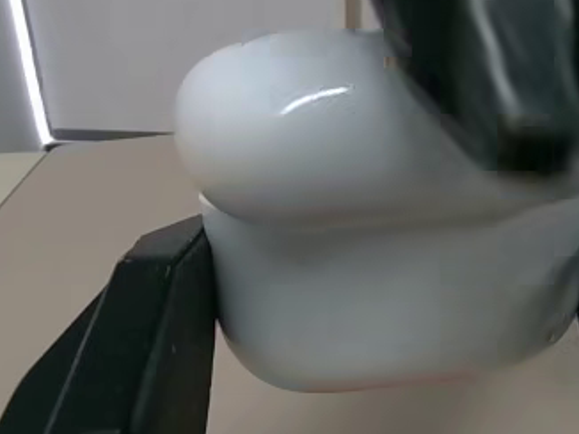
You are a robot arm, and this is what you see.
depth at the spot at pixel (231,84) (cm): 7.4
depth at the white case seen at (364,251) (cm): 8.3
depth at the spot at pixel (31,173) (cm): 58.8
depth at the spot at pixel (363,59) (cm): 7.3
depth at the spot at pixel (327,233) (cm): 8.2
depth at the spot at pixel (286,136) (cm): 7.1
